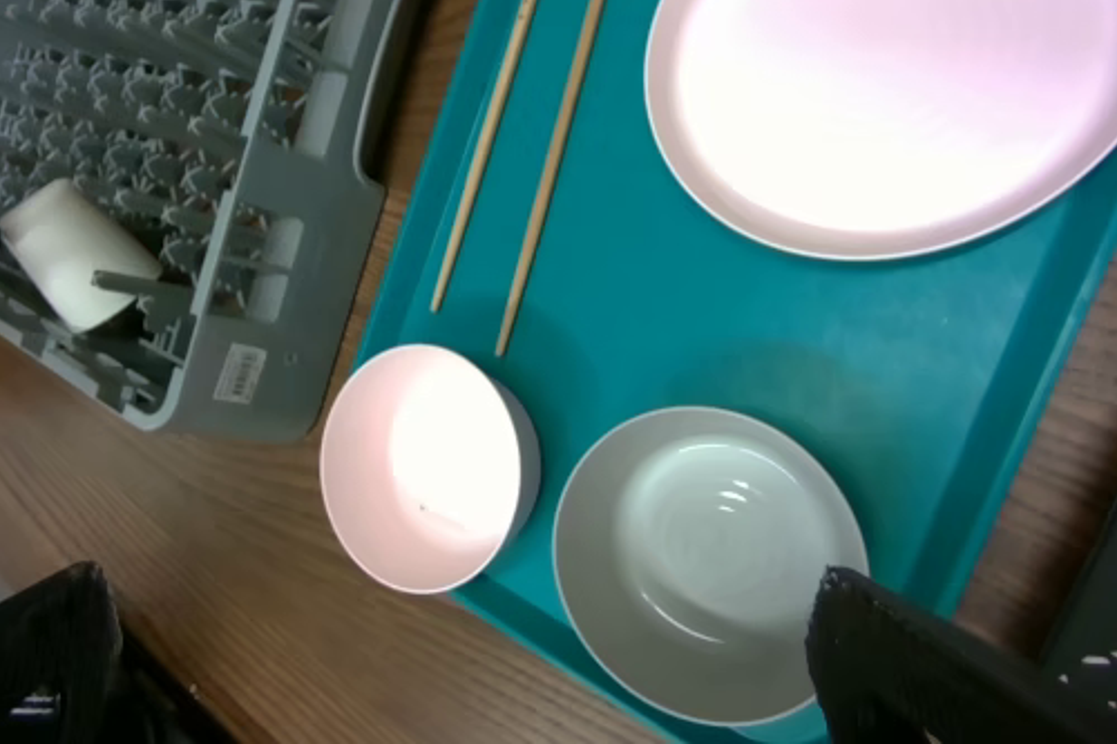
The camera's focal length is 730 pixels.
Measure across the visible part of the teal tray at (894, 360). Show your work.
Real size ≈ 30.2 cm
Edge pixels: (404, 224), (1029, 441)
Size in pixels = √((1029 - 404)² + (441 - 224)²) = 662 px
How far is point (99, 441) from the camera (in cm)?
57.4
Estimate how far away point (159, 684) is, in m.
0.50
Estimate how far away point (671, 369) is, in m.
0.34
